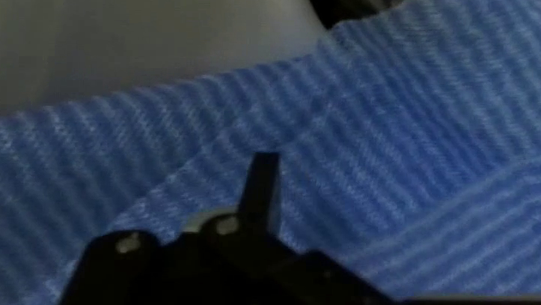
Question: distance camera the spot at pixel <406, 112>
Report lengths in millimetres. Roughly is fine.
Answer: 171 mm.

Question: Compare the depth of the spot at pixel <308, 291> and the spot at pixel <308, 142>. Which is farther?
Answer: The spot at pixel <308, 142>.

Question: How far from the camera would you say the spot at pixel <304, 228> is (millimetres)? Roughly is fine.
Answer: 170 mm.

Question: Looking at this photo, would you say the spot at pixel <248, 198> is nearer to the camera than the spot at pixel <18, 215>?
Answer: Yes.

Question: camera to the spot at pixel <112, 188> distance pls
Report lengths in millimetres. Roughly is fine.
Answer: 161 mm.

